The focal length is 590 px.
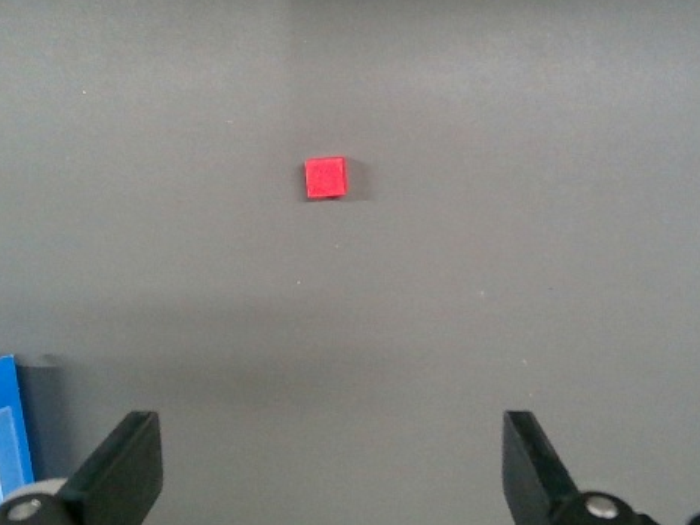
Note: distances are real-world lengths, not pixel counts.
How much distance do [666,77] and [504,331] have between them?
0.963 ft

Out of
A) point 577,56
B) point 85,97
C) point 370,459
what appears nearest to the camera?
point 577,56

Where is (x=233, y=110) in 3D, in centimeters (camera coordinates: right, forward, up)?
(-11.7, 58.0, 15.3)

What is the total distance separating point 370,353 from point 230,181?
0.23 m

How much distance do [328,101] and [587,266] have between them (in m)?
0.31

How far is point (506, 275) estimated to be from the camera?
1.948 feet

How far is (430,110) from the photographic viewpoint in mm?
567

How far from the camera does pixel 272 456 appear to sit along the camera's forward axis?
0.65 metres

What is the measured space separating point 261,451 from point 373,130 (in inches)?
14.45

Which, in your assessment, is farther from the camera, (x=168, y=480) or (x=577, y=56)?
(x=168, y=480)

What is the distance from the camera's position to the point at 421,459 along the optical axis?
640 millimetres

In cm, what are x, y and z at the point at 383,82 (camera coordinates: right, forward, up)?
(3.3, 56.5, 17.8)

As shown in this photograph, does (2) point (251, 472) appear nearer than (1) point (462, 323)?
No

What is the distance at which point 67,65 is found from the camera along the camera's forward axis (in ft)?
1.91

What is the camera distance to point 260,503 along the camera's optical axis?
2.185ft

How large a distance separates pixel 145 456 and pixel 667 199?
56.7cm

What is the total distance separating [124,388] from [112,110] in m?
0.30

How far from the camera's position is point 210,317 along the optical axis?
2.054 ft

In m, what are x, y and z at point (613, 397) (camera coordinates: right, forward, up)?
(0.274, 0.611, -0.140)

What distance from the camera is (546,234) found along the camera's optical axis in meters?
0.58

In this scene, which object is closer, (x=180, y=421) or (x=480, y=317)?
(x=480, y=317)

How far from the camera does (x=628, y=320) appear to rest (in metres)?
0.59

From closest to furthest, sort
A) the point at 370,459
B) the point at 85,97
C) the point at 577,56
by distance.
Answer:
the point at 577,56
the point at 85,97
the point at 370,459
